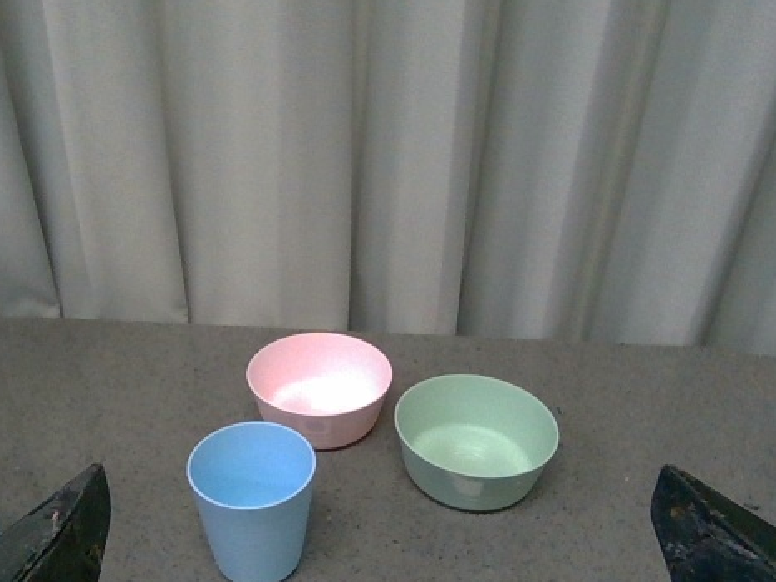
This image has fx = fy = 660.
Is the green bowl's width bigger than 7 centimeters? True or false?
true
